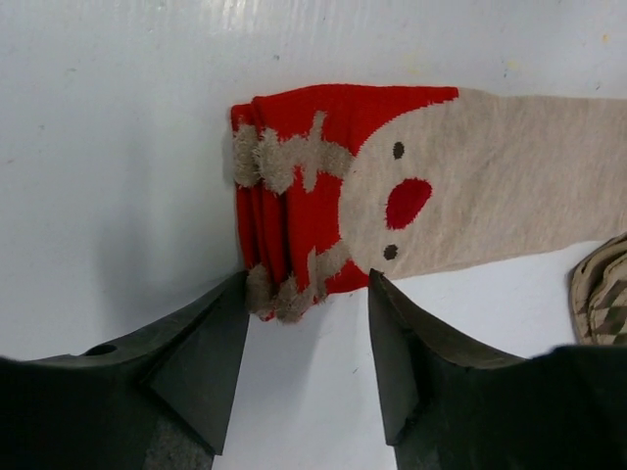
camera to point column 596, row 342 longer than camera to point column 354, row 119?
Yes
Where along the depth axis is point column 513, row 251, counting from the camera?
Relative to the camera, point column 513, row 251 sits at a depth of 21.0cm.
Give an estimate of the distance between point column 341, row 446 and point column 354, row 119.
Measured point to point, point column 341, row 446 and point column 354, row 119 are 17.9cm apart.
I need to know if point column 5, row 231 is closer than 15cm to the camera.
Yes
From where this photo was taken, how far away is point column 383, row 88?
In this image, the depth of point column 383, row 88 is roughly 14.1cm.
